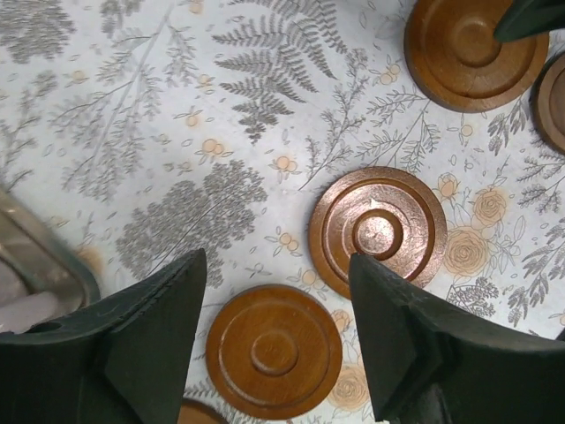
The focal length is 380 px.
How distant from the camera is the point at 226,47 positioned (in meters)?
0.300

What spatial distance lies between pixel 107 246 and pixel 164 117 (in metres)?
0.114

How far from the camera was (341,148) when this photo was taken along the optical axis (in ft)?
0.998

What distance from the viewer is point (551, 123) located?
29.7cm

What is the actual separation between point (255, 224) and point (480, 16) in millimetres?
239

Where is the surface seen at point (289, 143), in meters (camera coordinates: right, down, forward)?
(0.005, -0.054, 0.304)

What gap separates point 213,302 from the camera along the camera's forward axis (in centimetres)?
30.9

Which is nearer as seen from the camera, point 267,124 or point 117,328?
point 117,328

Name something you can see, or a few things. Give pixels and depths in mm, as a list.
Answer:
- metal tray [20,252]: 304 mm

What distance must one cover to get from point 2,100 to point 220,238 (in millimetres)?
206

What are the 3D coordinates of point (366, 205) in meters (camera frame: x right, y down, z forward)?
(0.067, -0.005, 0.301)

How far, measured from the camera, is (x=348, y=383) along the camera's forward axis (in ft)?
1.027

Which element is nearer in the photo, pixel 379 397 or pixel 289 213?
pixel 379 397

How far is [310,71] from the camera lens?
0.301m

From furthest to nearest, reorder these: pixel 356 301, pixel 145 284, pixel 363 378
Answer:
pixel 363 378
pixel 356 301
pixel 145 284

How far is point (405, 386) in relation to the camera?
8.7 centimetres

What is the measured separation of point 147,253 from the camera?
30.6 centimetres

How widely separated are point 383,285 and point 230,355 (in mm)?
228
